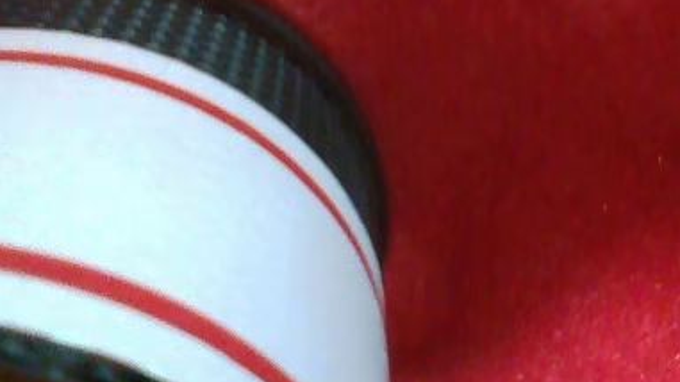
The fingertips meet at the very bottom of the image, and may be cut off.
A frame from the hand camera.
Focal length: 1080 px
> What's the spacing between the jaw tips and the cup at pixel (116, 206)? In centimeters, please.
5.2 centimeters
